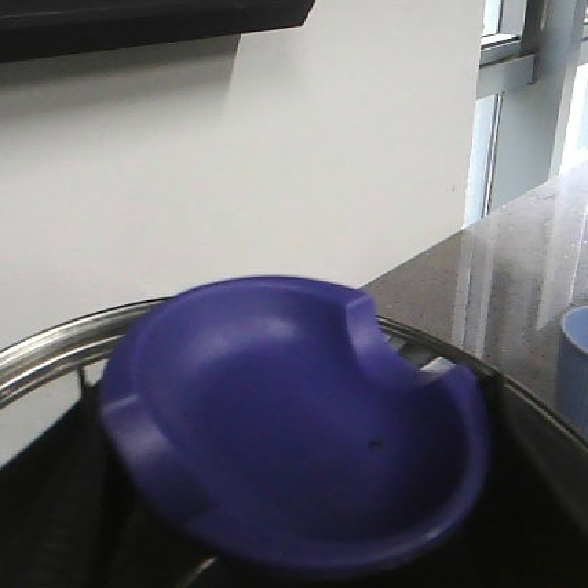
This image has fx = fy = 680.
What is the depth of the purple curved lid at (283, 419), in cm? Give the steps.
Real size ≈ 5.4 cm
Endpoints: (144, 317), (443, 536)
Apparent size = sqrt((443 - 144)^2 + (536 - 317)^2) = 371 px
Distance = focal length * real size / apparent size = 680 * 5.4 / 371 = 9.9 cm
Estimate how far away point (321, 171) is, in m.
0.633
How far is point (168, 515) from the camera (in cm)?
8.2
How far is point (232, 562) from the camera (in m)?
0.080
